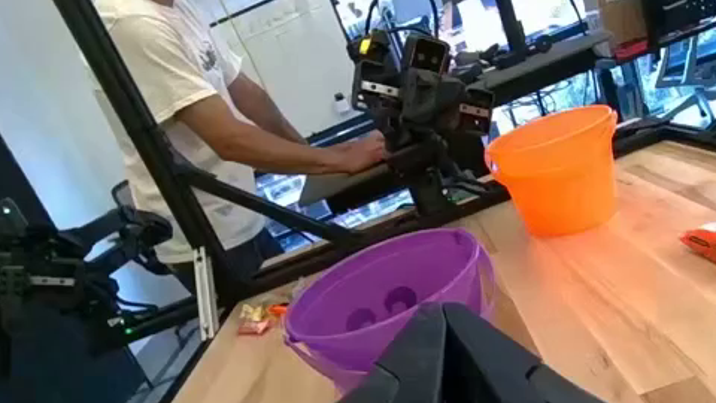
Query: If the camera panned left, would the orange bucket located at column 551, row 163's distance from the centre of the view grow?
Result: yes
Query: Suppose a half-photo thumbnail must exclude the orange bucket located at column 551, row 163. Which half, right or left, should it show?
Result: left
